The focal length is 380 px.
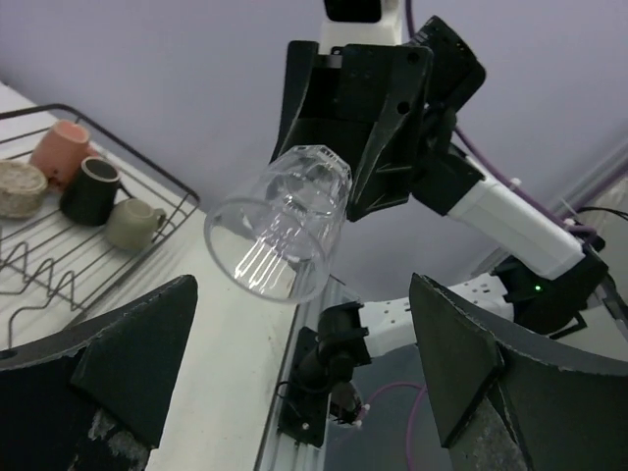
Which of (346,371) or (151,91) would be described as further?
(151,91)

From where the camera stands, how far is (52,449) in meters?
0.071

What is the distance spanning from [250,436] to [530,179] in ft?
2.095

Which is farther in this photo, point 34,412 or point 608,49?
point 608,49

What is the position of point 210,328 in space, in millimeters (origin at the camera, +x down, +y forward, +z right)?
(134, 569, -164)

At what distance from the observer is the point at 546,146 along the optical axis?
0.672 meters

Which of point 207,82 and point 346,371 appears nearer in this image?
point 346,371

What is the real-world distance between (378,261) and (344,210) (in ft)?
2.132

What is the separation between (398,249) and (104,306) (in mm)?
556

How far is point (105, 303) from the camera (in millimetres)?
489

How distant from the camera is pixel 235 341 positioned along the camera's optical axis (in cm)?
57.9

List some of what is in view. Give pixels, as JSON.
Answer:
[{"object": "glass", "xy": [280, 230]}]

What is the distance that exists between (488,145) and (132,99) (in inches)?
26.20

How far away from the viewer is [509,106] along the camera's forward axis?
0.648 metres

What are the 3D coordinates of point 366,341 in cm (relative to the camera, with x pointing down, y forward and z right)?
(13.7, 50.6, 6.1)

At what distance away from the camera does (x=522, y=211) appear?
0.405 m

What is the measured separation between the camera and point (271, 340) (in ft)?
2.044

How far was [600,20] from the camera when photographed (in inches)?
22.77
